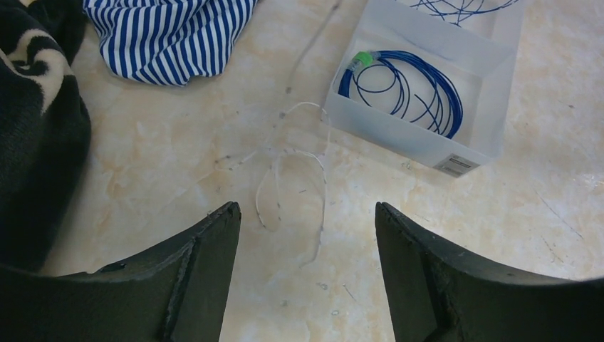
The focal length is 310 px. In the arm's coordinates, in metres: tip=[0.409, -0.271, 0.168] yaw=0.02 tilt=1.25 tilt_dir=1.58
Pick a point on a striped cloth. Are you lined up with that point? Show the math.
Striped cloth: at (169, 38)
Spot straight below the gripper: (300, 250)
Offset right in the picture ≈ -0.141 m
Offset up in the picture ≈ 0.207 m
Picture right, in the arm's axes = (cos(yaw), sin(yaw)) = (cos(0.02), sin(0.02)) = (1.000, 0.020)
Picture up, in the arm's axes = (-sin(yaw), cos(yaw)) = (-0.020, 1.000)
Move = offset right × picture right + offset up × picture up = -0.141 × (1.000, 0.020) + 0.207 × (-0.020, 1.000) = (-0.145, 0.204) m
New position = tip + move = (0.409, -0.271) + (-0.145, 0.204) = (0.264, -0.067) m
Distance to move = √((-0.145)² + 0.204²) = 0.250 m
Lined up (within 0.02 m)? 0.250 ≥ 0.02, so no
